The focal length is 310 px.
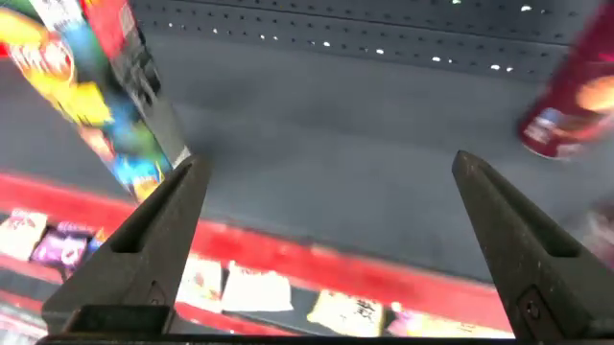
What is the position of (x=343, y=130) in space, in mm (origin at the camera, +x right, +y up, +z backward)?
(43, 47, -354)

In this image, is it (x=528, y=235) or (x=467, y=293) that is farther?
(x=467, y=293)

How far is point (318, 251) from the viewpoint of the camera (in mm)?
258

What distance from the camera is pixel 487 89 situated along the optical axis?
402 mm

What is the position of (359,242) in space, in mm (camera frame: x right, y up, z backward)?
(45, -59, -262)

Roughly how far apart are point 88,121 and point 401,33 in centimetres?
36.8

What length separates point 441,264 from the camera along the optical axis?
250 mm

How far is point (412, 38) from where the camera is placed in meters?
0.410

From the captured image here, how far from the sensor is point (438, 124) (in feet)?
1.186

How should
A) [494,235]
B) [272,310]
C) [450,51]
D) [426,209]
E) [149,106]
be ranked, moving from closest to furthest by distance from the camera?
[494,235], [149,106], [426,209], [450,51], [272,310]

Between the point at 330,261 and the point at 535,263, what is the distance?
0.190 meters

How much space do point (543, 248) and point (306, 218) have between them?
0.685 ft

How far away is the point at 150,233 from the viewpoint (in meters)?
0.082

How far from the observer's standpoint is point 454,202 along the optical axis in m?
0.291

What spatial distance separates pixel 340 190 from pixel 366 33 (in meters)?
0.242

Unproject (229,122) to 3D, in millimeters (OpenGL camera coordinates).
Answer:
(-87, 57, -361)

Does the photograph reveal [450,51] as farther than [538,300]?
Yes

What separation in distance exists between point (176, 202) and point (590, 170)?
39.8 centimetres

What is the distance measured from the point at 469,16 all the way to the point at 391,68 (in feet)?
0.347

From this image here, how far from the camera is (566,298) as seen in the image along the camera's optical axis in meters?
0.065

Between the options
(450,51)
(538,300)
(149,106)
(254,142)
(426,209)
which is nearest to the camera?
(538,300)

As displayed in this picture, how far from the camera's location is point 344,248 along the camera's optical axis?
25.8 cm

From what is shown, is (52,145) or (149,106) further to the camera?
(52,145)
